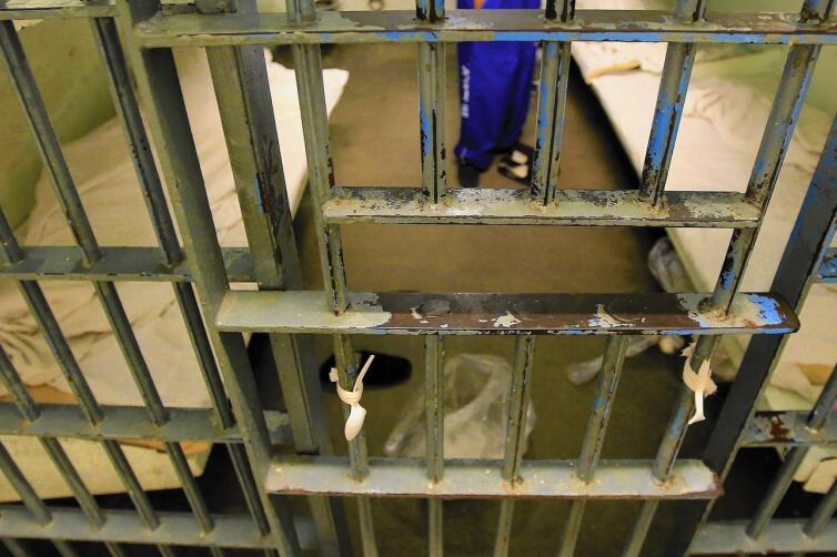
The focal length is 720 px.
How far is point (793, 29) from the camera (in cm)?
89.8
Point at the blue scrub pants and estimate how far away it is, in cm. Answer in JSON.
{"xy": [494, 77], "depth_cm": 302.7}
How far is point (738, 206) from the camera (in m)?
1.006
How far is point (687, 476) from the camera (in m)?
1.271
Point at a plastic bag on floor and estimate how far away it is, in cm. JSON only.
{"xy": [464, 412], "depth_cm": 186.8}
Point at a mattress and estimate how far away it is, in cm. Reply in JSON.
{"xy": [84, 309], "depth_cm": 187.5}
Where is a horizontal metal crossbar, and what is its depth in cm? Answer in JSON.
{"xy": [520, 30], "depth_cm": 89.6}
